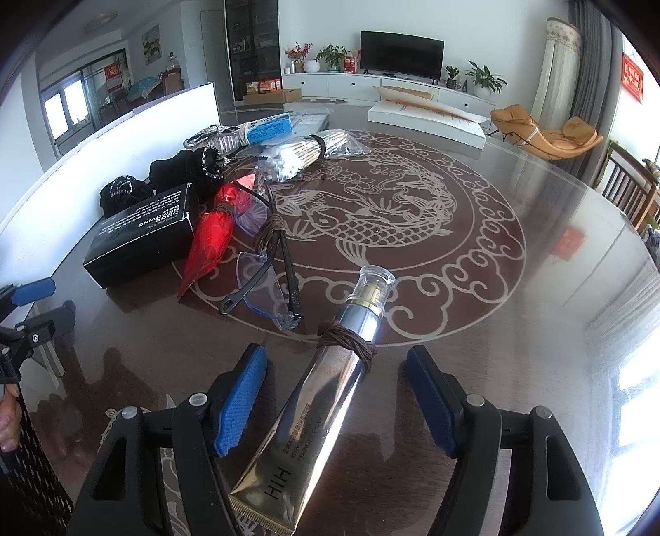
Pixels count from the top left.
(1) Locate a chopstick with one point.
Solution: I can't see the chopstick here.
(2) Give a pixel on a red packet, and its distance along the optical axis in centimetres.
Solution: <210, 243>, 13.9 cm
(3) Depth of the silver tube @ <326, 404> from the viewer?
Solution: 9.3 cm.
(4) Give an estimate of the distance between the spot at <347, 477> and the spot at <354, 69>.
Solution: 307.4 cm.
